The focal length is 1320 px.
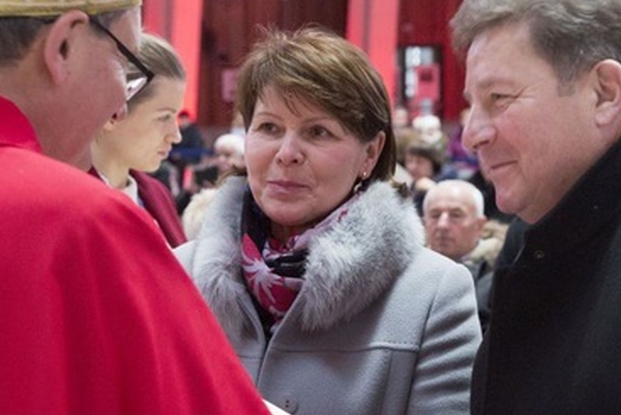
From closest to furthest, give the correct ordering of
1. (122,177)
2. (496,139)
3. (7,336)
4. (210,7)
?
(7,336), (496,139), (122,177), (210,7)

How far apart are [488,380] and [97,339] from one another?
0.56 m

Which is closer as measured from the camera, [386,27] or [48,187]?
[48,187]

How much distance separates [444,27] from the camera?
18.8 m

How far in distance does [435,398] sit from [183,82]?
1423 mm

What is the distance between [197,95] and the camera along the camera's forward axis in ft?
58.5

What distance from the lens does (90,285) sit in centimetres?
143

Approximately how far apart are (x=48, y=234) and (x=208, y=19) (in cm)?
1713

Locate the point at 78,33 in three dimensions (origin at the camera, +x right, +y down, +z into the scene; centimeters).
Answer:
(-28, -21, 159)

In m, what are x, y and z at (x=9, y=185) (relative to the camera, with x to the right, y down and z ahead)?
(-0.33, -0.02, 1.44)

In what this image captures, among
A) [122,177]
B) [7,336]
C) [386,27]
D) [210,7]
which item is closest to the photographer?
[7,336]

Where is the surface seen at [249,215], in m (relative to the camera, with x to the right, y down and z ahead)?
(-0.11, 0.02, 2.44)

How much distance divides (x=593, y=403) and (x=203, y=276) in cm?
89

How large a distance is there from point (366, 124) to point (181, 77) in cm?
101

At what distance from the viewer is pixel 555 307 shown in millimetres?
1648

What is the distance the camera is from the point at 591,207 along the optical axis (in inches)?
63.5

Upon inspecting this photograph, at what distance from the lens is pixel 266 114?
237 cm

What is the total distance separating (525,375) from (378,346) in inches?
19.9

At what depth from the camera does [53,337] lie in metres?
1.40

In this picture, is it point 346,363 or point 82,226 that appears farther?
point 346,363

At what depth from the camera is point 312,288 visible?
84.4 inches

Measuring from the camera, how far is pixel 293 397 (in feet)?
7.11
